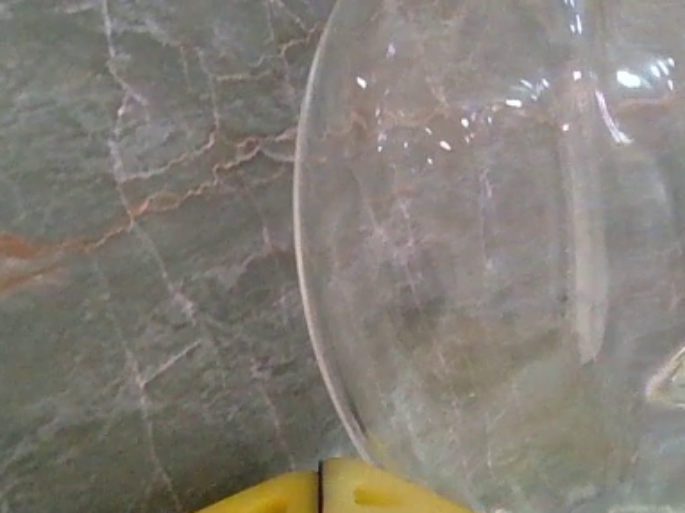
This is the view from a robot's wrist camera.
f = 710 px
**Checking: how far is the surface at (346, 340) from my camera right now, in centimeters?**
11 cm.

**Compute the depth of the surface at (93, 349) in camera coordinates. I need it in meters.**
0.08 m.

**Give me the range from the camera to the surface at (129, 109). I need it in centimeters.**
8 cm.

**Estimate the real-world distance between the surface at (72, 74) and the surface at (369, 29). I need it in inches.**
2 in.

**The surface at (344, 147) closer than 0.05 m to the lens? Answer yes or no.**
No.

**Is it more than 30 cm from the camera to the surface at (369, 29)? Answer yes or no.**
No.

